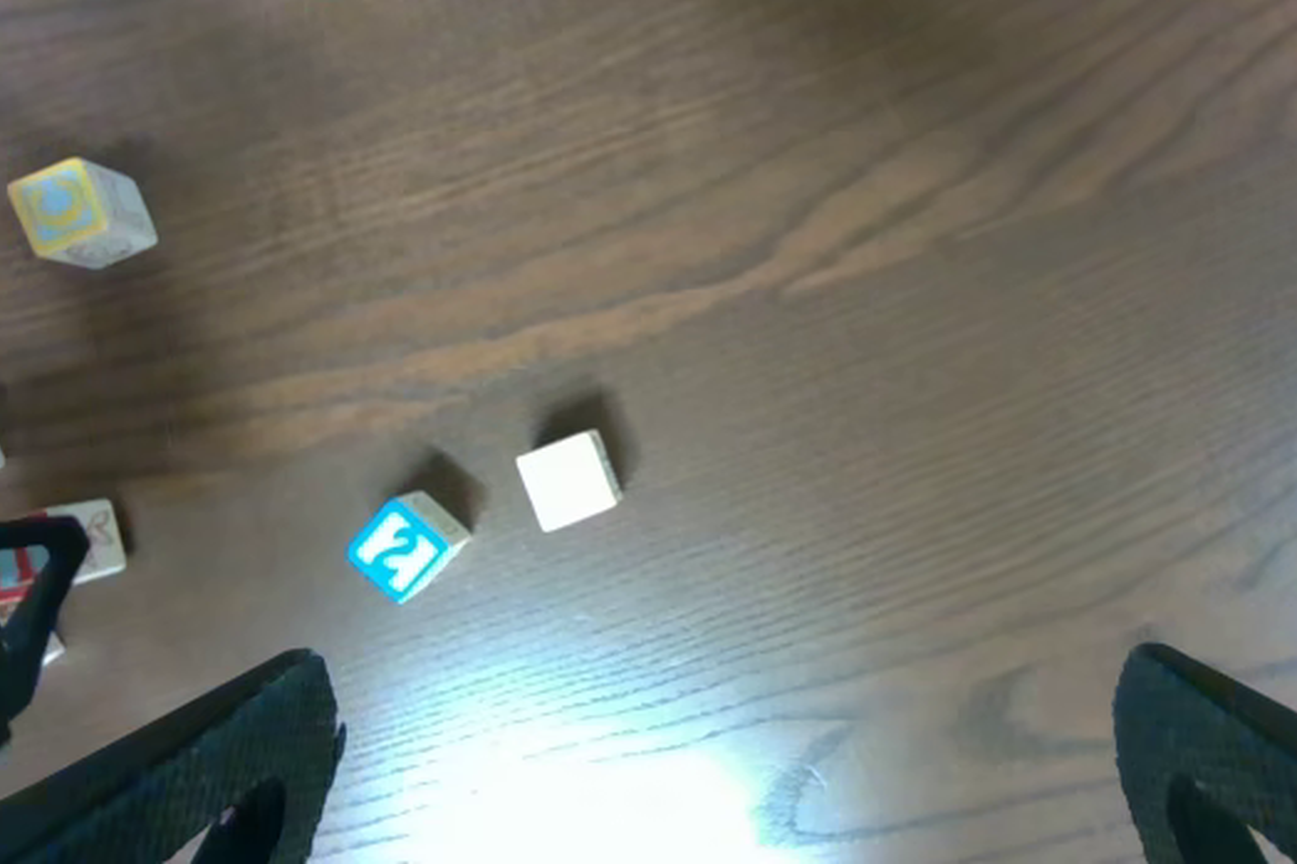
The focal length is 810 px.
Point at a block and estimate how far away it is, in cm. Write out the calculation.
Position in the image: (80, 206)
Edges: (61, 164), (105, 267)
Apparent size = √((105 - 61)² + (267 - 164)²) = 112 px
Real size ≈ 4.1 cm
Distance from the camera = focal length · real size / apparent size = 810 · 4.1 / 112 = 29.7 cm
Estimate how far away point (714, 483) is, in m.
0.338
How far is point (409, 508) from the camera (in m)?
0.305
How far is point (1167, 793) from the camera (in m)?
0.081
